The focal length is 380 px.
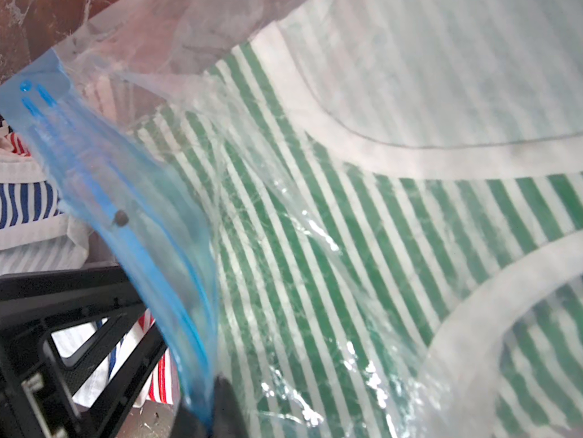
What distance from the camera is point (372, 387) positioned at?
0.20 m

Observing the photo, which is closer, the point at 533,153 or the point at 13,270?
the point at 533,153

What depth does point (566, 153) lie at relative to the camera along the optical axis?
0.17 m

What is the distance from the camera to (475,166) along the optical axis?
0.18 metres

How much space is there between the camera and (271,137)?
0.637ft

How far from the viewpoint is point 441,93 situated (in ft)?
0.58

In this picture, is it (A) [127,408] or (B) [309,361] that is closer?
(A) [127,408]

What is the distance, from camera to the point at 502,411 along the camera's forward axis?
7.45 inches

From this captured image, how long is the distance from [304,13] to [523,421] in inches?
7.54

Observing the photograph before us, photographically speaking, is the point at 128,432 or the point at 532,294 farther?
the point at 128,432

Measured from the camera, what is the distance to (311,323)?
20.0 cm

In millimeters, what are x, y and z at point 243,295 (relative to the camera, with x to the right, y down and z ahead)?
(-28, 38, 207)

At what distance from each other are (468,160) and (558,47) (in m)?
0.05

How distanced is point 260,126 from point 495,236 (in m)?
0.11

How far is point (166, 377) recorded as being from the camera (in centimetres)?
24.3

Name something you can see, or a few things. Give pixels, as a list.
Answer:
- zip strip (122, 213)

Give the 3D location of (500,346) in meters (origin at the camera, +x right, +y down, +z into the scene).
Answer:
(0.080, 0.046, 0.183)
